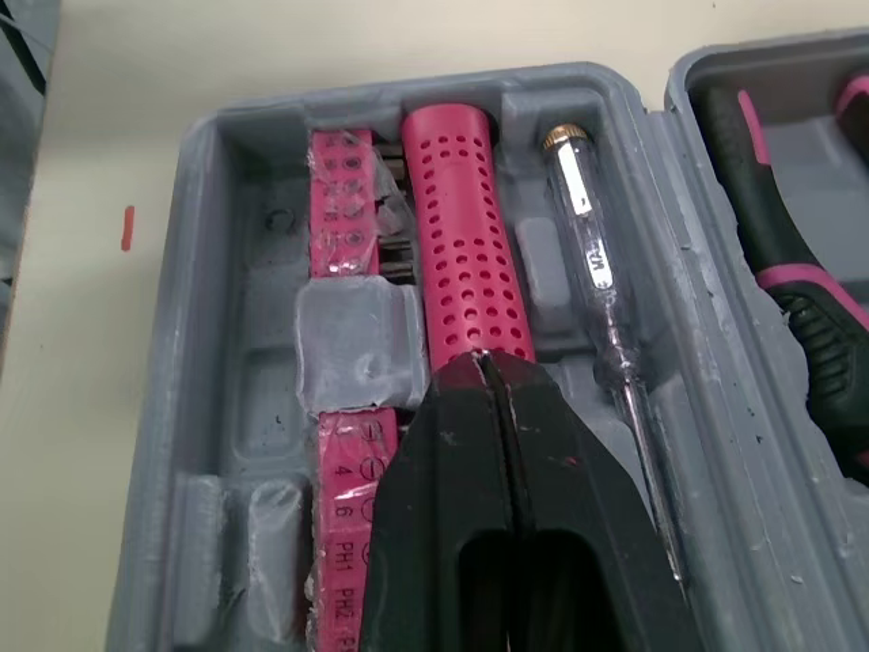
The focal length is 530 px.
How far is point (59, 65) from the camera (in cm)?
19.1
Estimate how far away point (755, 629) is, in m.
0.09
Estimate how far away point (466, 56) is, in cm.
17.2
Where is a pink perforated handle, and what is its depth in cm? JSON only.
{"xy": [469, 231], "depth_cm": 12.3}
